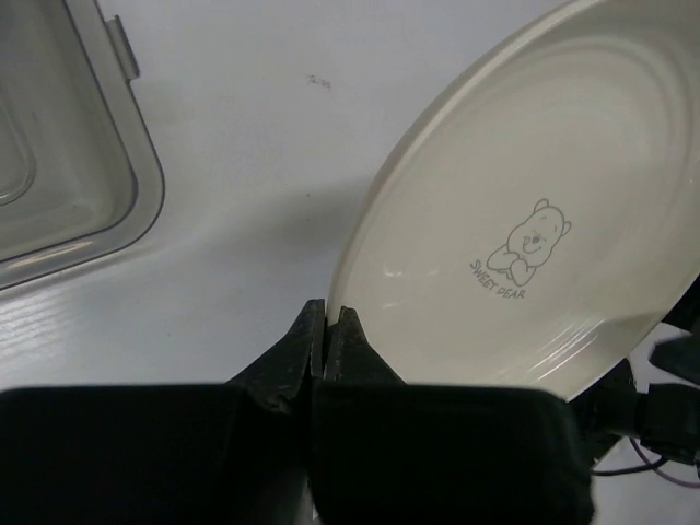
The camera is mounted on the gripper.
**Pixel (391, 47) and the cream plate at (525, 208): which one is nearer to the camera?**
cream plate at (525, 208)

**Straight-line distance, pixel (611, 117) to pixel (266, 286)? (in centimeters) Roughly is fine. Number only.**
28

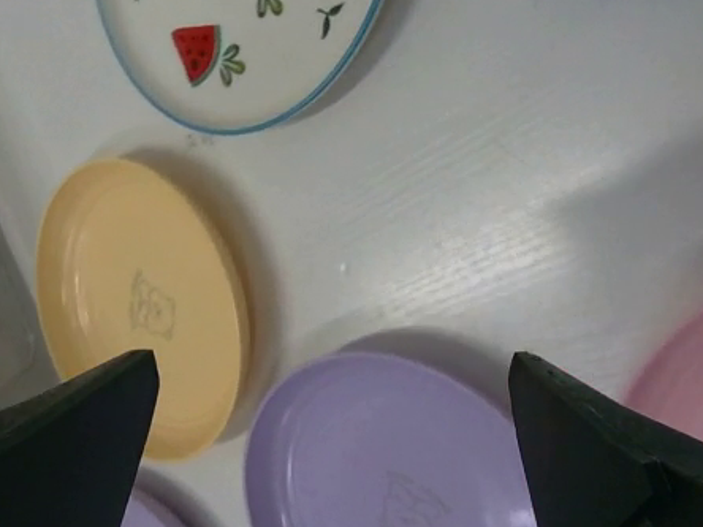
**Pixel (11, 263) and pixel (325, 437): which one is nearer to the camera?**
pixel (325, 437)

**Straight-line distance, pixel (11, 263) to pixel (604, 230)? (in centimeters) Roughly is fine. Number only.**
46

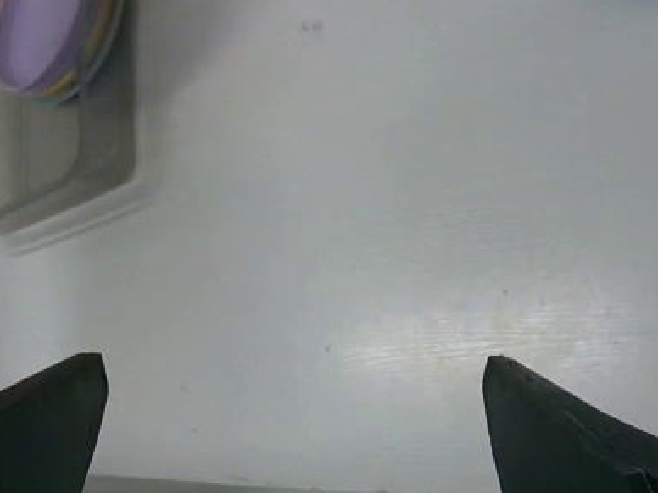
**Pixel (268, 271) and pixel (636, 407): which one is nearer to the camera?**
pixel (636, 407)

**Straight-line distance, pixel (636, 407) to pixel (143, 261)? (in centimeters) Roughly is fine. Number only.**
46

